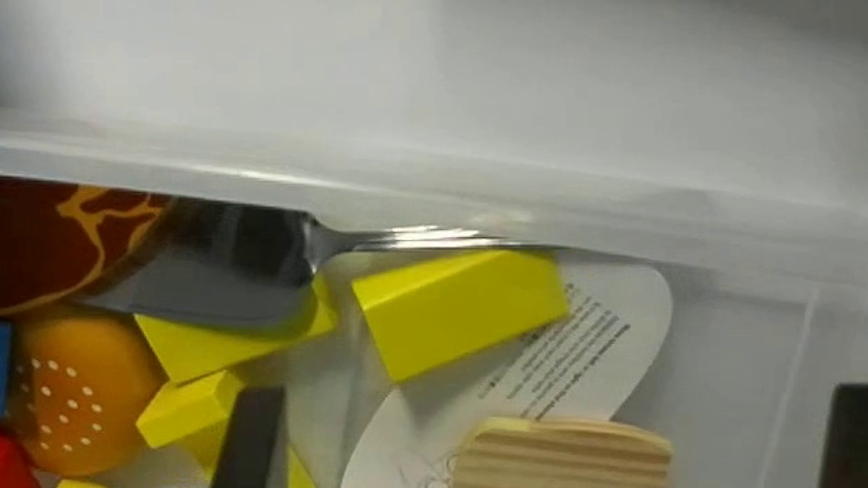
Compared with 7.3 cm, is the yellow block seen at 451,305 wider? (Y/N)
N.

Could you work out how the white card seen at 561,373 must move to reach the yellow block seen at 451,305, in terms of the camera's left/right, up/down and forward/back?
Left: 3.6 cm / up: 2.2 cm / back: 2.7 cm.

